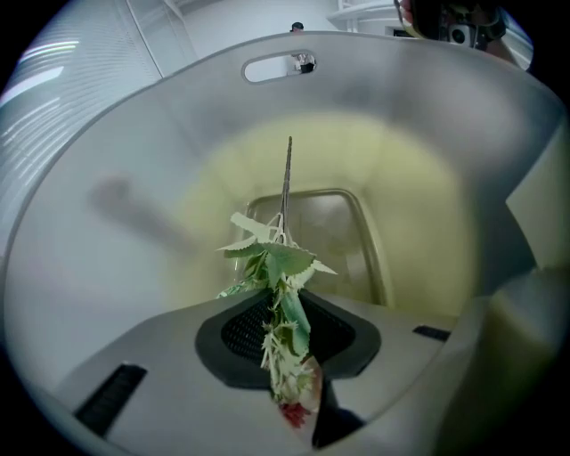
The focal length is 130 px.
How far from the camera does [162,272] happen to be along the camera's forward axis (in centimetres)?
16.6

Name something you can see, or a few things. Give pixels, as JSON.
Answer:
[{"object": "flower", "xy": [283, 266]}]

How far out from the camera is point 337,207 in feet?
0.99
